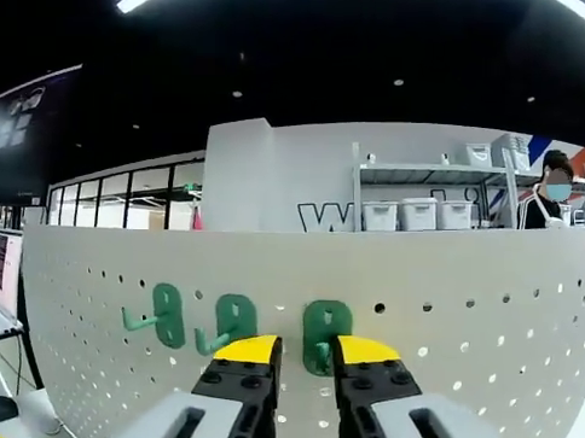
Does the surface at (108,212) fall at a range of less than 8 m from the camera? yes
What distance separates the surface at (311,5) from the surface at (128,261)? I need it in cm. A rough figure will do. 218 cm
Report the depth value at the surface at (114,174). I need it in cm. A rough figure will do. 378 cm
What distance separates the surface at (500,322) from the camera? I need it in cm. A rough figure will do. 10 cm
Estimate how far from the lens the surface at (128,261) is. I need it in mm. 158 mm
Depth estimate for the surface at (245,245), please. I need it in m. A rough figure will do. 0.14 m
